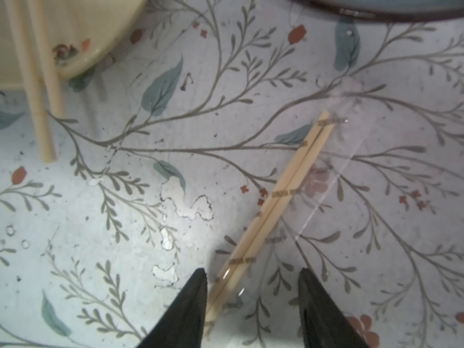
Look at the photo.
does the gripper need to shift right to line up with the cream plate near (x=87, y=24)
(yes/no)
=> no
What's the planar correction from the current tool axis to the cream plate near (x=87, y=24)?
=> Left by 3.4 inches and up by 4.2 inches.
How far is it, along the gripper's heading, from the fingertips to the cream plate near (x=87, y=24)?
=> 2.3 inches.
